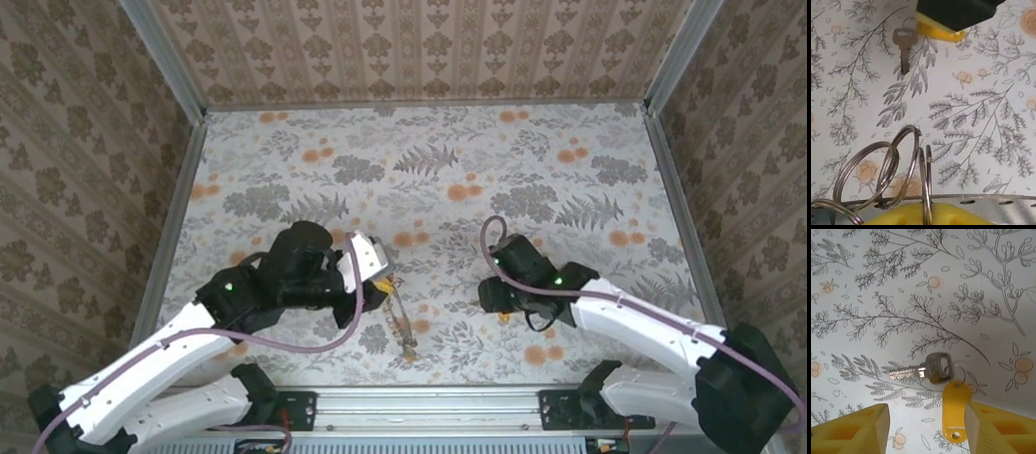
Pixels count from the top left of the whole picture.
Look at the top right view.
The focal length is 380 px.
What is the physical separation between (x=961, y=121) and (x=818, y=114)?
127mm

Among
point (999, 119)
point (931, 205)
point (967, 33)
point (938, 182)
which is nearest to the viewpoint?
point (931, 205)

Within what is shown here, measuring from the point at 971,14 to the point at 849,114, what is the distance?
5.58 inches

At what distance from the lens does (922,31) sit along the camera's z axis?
14.64 inches

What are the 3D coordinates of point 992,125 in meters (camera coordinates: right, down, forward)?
(0.063, 0.011, 0.343)

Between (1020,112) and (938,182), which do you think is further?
(1020,112)

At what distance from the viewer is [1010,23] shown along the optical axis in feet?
1.277

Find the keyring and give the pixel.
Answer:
(1012,208)

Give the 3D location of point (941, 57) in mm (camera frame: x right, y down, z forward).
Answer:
(18, -54, 366)

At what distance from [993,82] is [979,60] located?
27 mm

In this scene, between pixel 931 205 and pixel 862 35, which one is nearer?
pixel 931 205

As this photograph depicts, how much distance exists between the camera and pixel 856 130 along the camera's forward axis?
13.00 inches

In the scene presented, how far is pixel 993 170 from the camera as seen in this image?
1.072 feet

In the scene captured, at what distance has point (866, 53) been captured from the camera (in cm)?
36.1

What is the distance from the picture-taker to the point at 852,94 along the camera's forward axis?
34.3 centimetres

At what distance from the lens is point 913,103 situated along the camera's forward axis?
1.131 feet

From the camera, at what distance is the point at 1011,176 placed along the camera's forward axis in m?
0.326

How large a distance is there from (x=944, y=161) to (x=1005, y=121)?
6.9 cm
